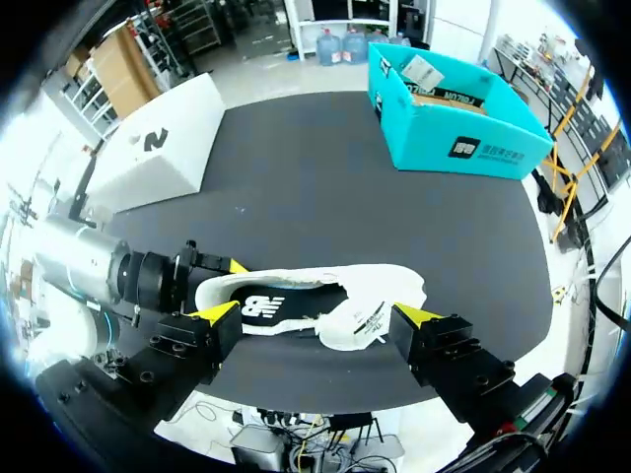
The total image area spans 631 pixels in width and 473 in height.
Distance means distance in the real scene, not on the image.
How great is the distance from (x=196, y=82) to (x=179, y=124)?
21.0 cm

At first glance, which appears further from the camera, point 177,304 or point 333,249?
point 333,249

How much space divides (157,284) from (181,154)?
0.903 feet

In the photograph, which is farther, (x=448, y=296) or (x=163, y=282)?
(x=448, y=296)

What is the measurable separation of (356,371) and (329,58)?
8.954 feet

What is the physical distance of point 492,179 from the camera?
13.43 inches

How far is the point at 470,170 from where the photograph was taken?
33.8 cm

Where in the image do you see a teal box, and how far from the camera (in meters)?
[458,122], 0.232 meters

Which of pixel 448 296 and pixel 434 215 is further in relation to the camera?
pixel 434 215

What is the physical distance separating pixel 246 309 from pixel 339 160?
30.8 centimetres

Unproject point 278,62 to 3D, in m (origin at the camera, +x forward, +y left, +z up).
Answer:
(2.105, 0.521, 2.303)

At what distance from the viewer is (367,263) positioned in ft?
1.01

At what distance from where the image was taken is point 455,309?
26.6cm

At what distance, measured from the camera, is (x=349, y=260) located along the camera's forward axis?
31.4 centimetres

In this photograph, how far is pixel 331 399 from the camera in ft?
0.78

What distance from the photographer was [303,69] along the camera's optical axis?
1.93 meters

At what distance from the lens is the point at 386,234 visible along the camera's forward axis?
0.32 metres

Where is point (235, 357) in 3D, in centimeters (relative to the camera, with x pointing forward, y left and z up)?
(27.2, 13.1, -20.0)
